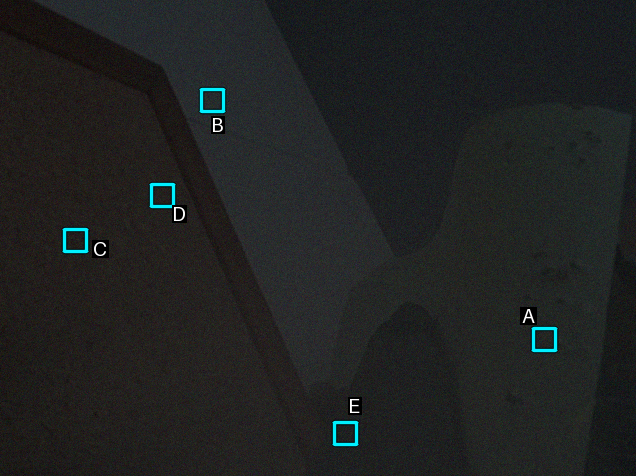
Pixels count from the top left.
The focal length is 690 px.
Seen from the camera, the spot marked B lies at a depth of 0.375 m.
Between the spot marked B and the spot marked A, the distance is 0.329 m.
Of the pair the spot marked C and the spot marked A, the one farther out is the spot marked C.
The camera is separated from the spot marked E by 0.067 m.
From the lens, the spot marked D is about 0.247 m away.
